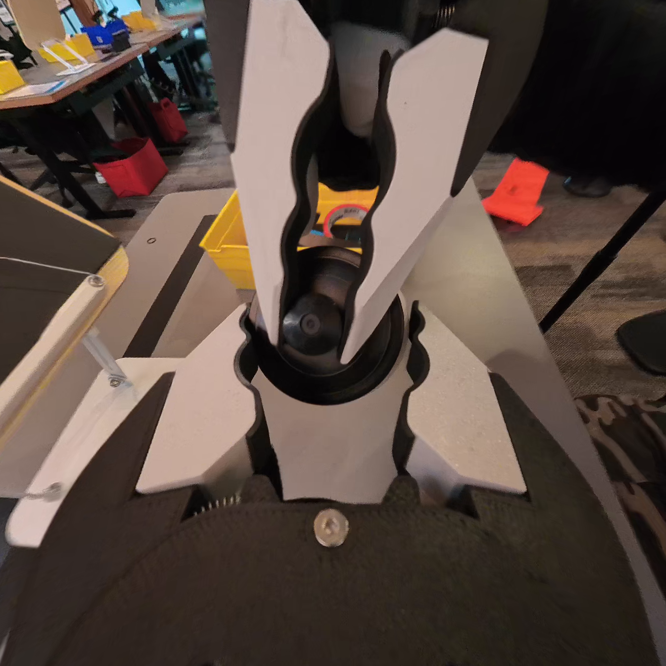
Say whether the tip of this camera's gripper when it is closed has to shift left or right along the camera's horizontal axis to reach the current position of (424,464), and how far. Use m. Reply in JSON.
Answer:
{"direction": "right", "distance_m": 0.022}

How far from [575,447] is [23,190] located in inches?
24.48

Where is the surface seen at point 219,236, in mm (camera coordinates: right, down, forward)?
(-181, -154, 446)

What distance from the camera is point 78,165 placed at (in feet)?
7.709

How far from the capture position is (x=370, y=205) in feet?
1.719

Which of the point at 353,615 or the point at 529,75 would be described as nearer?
the point at 353,615

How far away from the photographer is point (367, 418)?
342mm

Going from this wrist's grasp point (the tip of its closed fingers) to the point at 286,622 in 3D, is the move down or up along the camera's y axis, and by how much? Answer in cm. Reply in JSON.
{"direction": "down", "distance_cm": 5.6}

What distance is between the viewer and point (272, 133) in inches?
3.28

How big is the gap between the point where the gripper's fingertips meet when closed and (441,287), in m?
0.352

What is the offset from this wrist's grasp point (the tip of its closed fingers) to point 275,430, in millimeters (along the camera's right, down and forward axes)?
(-71, 135, 192)

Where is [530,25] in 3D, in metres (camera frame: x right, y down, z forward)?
(0.054, -0.084, 0.076)

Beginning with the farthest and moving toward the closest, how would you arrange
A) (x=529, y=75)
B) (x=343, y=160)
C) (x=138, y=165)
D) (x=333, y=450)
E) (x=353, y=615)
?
(x=138, y=165) > (x=333, y=450) > (x=529, y=75) > (x=343, y=160) > (x=353, y=615)

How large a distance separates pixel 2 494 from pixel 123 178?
100.57 inches

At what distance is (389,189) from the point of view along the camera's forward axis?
0.276 feet

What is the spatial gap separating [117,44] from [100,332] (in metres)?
2.799

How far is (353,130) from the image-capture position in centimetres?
12.0

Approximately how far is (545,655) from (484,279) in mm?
485

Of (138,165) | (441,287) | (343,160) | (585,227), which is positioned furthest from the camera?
(138,165)

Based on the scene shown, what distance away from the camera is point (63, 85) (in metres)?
1.545

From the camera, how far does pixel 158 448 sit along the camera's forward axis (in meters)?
0.067

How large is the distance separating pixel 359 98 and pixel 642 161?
0.247 meters

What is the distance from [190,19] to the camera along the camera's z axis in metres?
2.685

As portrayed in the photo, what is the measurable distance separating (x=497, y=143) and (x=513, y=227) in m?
1.722

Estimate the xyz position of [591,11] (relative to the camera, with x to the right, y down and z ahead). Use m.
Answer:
(0.141, -0.175, 0.152)

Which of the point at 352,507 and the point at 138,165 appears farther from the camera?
the point at 138,165

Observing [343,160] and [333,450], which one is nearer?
[343,160]
